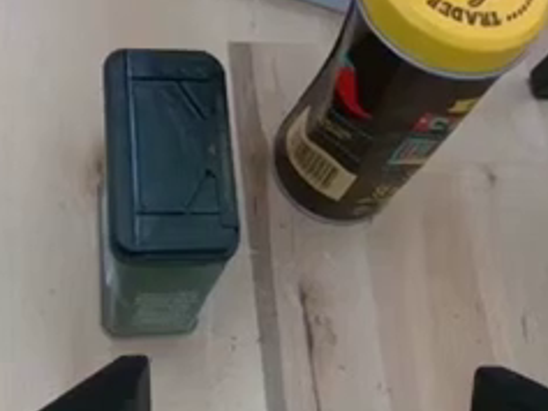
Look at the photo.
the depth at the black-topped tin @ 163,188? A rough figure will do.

Roughly 7 inches.

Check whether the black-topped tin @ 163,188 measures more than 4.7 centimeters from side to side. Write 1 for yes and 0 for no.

0

